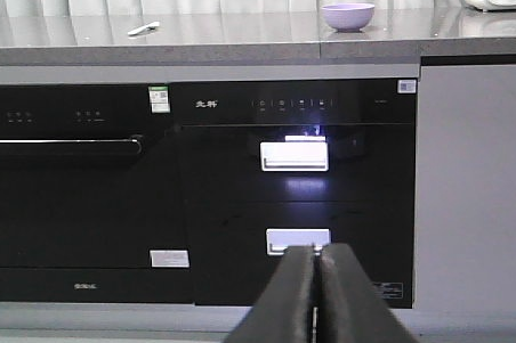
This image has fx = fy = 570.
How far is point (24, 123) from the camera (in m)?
1.401
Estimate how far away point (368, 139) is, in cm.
135.2
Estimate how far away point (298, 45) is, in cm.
127.3
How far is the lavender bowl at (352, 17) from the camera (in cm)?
137.8
